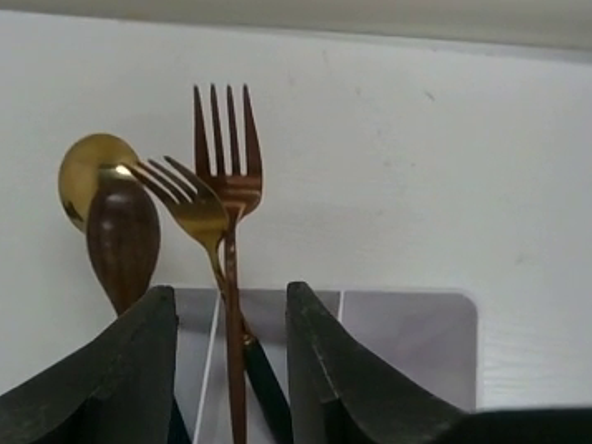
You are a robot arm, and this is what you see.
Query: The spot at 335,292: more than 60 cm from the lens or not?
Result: No
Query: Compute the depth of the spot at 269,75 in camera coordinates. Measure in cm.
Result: The camera is 42.1 cm from the spot at 269,75.
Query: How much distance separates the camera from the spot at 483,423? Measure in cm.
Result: It's roughly 3.4 cm from the lens.
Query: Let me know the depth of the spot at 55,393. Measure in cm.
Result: It's 8.4 cm away.
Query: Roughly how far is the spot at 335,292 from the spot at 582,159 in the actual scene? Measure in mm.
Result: It comes to 231 mm.
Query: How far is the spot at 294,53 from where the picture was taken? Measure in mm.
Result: It's about 427 mm away.
